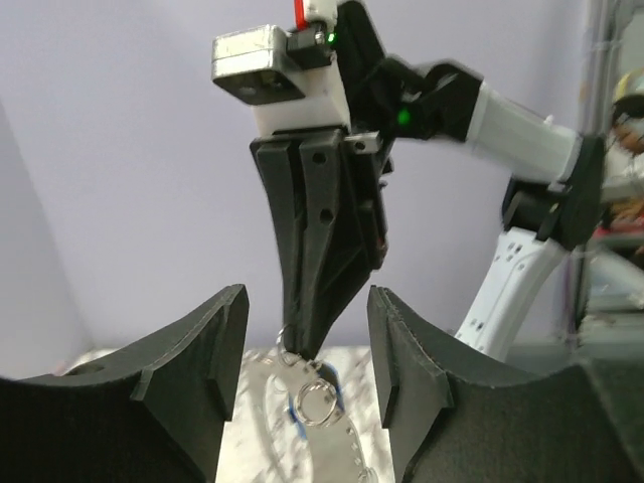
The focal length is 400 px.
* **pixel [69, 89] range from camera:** 71.5 centimeters
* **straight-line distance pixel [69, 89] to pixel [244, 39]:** 69.7 centimeters
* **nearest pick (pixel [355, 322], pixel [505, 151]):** pixel [505, 151]
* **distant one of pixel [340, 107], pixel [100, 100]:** pixel [100, 100]
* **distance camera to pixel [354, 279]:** 25.7 centimeters
